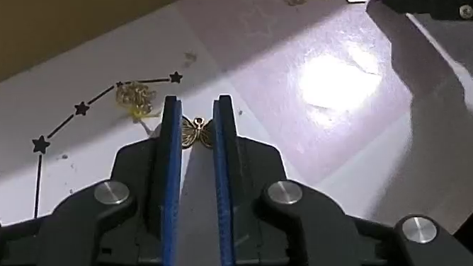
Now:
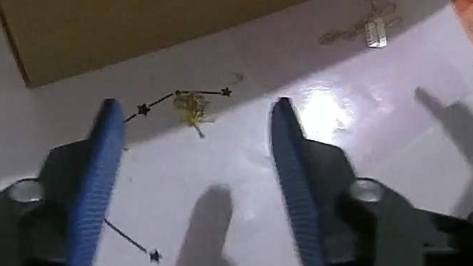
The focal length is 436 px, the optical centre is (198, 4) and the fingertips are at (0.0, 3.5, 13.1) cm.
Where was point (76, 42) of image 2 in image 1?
out of view
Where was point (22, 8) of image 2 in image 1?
out of view
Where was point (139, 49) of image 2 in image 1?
[71, 38]
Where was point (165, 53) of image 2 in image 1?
[105, 39]
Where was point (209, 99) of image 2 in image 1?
[155, 89]
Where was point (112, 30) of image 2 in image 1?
[27, 21]
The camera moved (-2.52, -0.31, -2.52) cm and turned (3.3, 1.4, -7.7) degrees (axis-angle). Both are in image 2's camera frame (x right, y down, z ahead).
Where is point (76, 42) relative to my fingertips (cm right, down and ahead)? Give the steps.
In image 1: out of view, so can't triangulate
Depth by eye: about 14.3 cm
Right of the camera = (x - centre x) * depth / focal length = (76 - 198) * 14.3 / 436 = -4.0 cm
Down from the camera = (y - centre y) * depth / focal length = (42 - 4) * 14.3 / 436 = 1.2 cm
From the fingertips = (right, down, depth) - fingertips = (-4.0, 1.2, 14.3) - (0.0, 3.5, 13.1) = (-4.0, -2.3, 1.2) cm
Would the fingertips close on that exact spot? no
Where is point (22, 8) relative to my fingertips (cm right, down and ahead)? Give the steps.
In image 1: out of view, so can't triangulate
Depth by eye: about 12.0 cm
Right of the camera: about -5.1 cm
Down from the camera: about 0.1 cm
From the fingertips = (right, down, depth) - fingertips = (-5.1, 0.1, 12.0) - (0.0, 3.5, 13.1) = (-5.1, -3.4, -1.1) cm
Would the fingertips close on that exact spot? no
